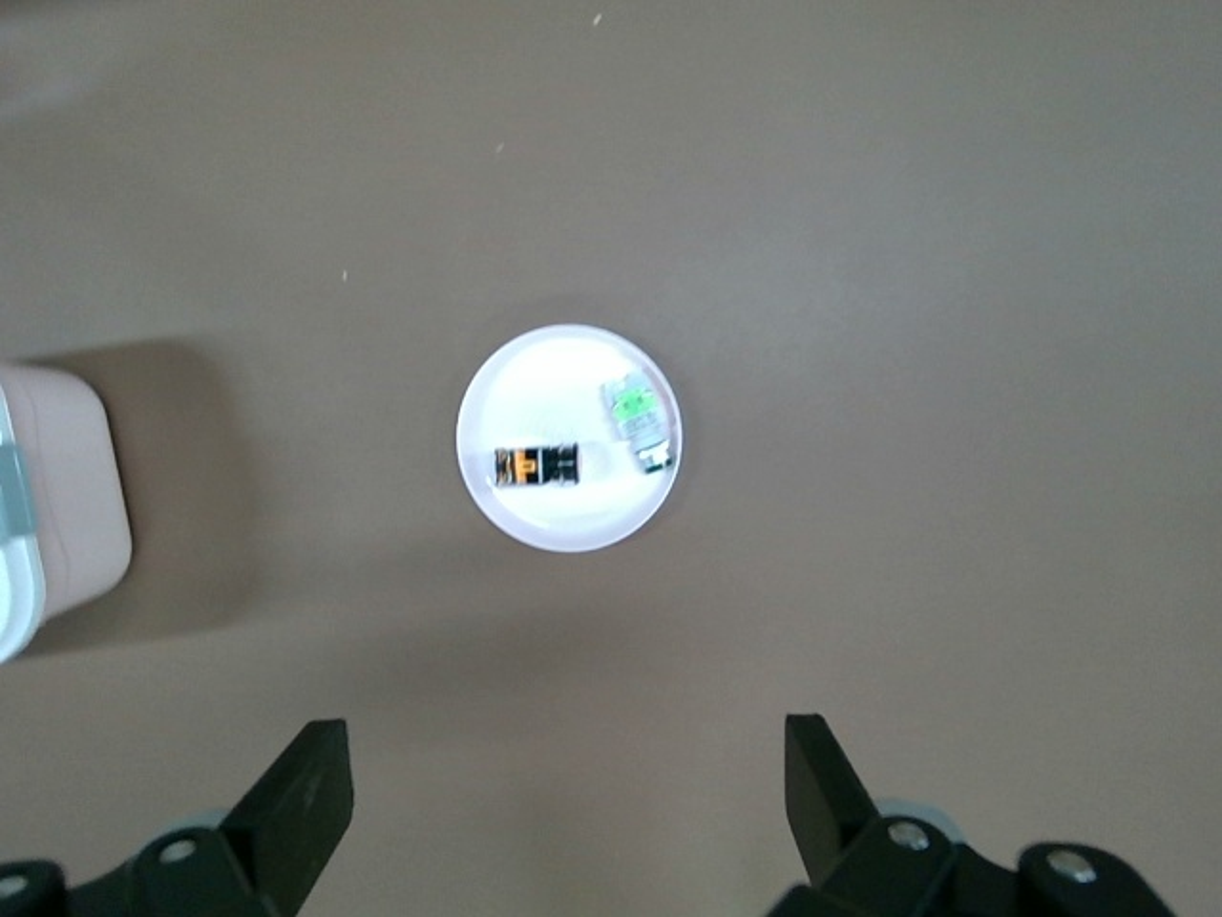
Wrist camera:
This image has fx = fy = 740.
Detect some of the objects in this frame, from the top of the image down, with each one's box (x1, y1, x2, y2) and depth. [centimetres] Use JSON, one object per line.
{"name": "white round plate", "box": [456, 325, 682, 552], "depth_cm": 61.5}
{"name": "white plastic container", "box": [0, 363, 132, 663], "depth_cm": 54.5}
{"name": "black and orange battery", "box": [495, 443, 579, 487], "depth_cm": 61.3}

